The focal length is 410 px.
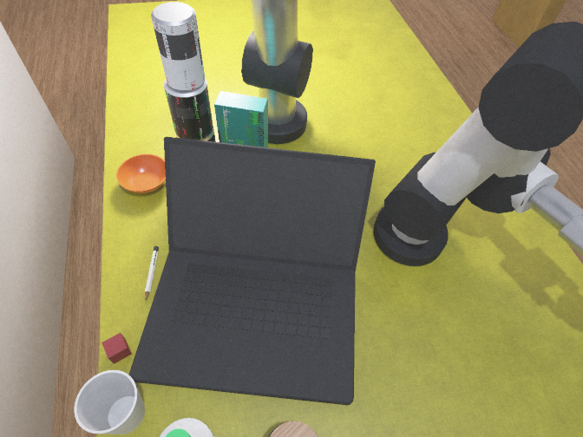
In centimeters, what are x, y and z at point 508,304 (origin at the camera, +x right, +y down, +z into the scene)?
(39.8, 15.8, 73.7)

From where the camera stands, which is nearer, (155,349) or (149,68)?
(155,349)

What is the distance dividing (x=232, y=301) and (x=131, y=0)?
2.443m

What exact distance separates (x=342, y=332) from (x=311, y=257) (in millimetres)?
143

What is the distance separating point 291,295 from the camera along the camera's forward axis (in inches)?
28.19

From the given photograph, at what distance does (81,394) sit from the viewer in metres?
0.541

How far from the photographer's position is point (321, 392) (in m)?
0.625

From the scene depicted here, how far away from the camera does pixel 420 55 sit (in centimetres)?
119.6

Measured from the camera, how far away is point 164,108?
3.294 feet

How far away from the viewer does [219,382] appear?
0.628 metres

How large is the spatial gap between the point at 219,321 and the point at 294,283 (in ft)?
0.478

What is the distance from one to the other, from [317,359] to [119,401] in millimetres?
304

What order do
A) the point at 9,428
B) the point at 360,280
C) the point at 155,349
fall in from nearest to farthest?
the point at 155,349, the point at 360,280, the point at 9,428

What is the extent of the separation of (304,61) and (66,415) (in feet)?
3.738

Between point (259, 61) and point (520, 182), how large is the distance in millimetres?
525

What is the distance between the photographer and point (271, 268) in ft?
2.450

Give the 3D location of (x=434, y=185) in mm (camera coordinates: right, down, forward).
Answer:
(224, -51, 633)

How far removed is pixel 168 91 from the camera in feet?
2.314

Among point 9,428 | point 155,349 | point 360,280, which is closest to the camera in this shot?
point 155,349

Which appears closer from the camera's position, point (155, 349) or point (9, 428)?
point (155, 349)

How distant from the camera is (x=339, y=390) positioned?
0.627 metres

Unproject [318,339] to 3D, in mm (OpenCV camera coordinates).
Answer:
(46, 200, 673)
